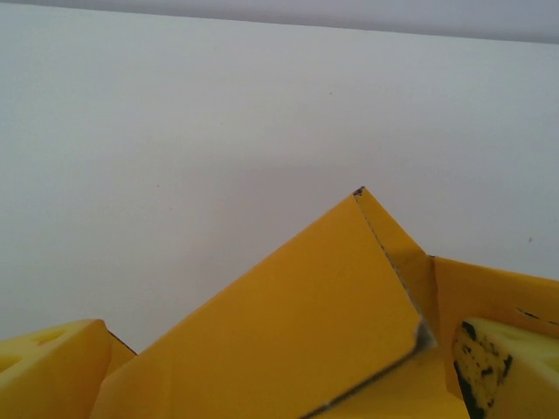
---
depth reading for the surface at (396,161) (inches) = 12.5
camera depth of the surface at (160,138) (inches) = 11.8
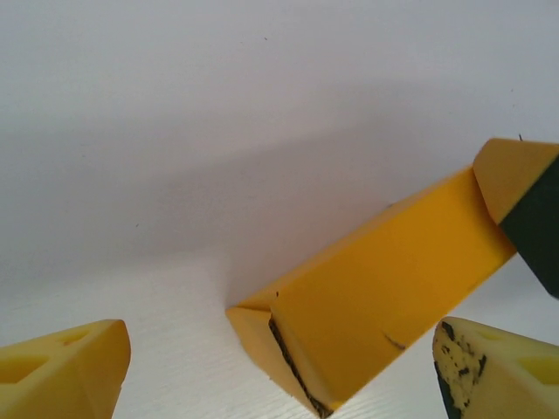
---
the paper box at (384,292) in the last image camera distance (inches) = 4.7
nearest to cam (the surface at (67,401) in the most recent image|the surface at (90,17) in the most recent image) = surface at (67,401) in the most recent image
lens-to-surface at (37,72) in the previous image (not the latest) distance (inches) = 12.5
